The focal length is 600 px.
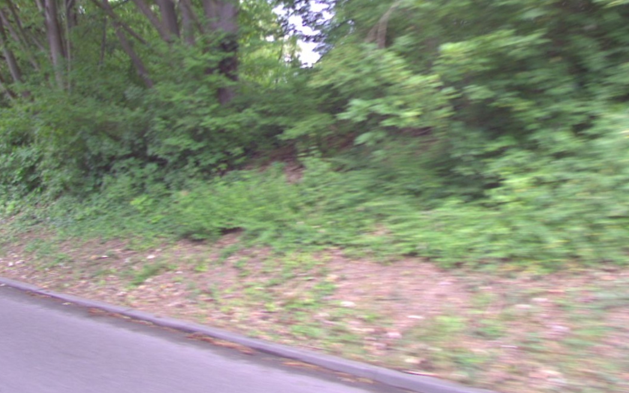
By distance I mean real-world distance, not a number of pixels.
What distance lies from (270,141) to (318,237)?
424 centimetres

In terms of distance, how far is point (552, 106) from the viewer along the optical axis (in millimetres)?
5753

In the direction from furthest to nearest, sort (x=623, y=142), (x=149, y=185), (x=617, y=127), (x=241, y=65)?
(x=241, y=65), (x=149, y=185), (x=617, y=127), (x=623, y=142)

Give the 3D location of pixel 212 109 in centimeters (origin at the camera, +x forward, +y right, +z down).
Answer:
(921, -160, -133)

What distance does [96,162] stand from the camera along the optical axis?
35.4ft

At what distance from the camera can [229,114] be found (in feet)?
31.6

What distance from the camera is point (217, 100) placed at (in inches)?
406

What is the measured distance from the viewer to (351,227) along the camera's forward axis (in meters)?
6.44

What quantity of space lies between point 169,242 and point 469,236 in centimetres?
407

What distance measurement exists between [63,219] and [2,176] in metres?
4.14

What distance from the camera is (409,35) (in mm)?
7355

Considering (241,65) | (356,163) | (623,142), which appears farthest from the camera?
(241,65)

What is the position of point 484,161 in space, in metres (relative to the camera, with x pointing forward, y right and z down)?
(5.87, 1.63, -0.34)

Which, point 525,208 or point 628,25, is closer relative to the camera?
point 525,208

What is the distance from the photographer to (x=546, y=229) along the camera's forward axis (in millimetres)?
5289

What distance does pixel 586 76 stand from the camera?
6.19 meters

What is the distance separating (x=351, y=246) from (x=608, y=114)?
283 cm

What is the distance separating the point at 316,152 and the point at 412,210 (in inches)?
122

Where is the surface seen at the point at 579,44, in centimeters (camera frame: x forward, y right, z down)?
(575, 250, -141)

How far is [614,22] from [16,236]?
10.1 m

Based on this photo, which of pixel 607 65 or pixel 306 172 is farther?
pixel 306 172

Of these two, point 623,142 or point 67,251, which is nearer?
point 623,142

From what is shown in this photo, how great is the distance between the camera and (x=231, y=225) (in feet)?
23.9
